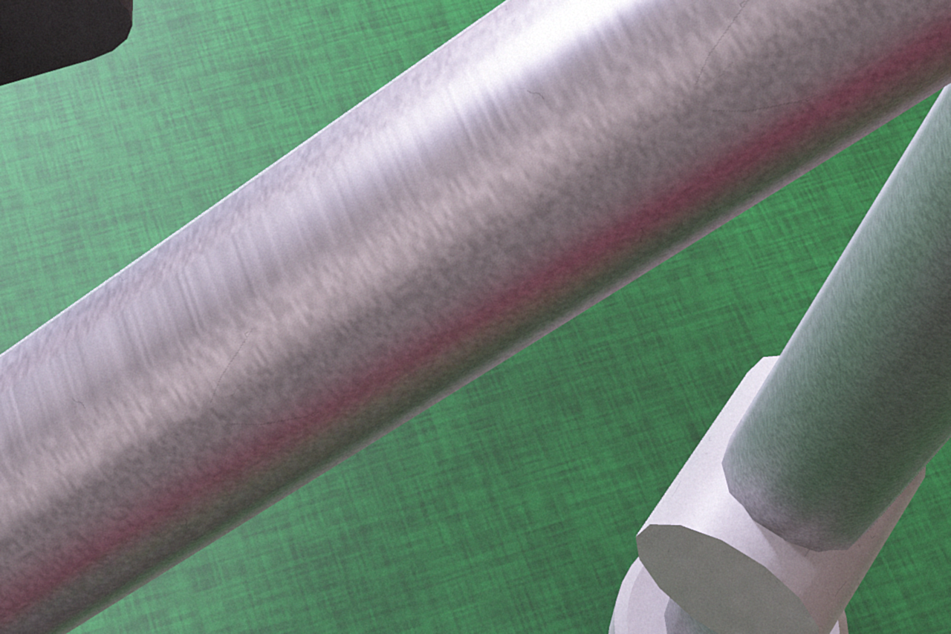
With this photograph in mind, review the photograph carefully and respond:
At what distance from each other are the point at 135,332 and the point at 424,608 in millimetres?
406

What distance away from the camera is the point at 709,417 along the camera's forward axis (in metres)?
0.74

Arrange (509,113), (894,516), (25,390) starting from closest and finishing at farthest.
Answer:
1. (509,113)
2. (25,390)
3. (894,516)

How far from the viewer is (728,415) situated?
57.2 cm

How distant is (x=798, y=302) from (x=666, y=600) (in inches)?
6.27

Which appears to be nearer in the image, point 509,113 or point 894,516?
point 509,113

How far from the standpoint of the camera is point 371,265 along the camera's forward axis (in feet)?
0.95

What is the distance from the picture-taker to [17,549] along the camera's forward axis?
0.32 meters

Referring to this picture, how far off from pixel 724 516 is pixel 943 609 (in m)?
0.20

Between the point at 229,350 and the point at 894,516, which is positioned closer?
the point at 229,350

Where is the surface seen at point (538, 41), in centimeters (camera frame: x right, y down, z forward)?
(0.9, -4.0, 28.0)

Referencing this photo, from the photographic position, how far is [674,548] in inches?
21.99

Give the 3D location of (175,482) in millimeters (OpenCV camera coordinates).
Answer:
(-48, 27, 309)

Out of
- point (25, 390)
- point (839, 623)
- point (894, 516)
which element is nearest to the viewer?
point (25, 390)

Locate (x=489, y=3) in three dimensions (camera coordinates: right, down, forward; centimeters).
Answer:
(0.6, -13.7, 83.7)

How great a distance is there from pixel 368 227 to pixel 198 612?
1.413ft

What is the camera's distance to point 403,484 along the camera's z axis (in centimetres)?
72.1

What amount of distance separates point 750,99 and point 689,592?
1.070 ft

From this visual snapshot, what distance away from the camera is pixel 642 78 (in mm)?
272

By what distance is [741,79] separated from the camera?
0.27 metres

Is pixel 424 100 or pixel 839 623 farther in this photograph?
pixel 839 623

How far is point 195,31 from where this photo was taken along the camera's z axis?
0.82 meters
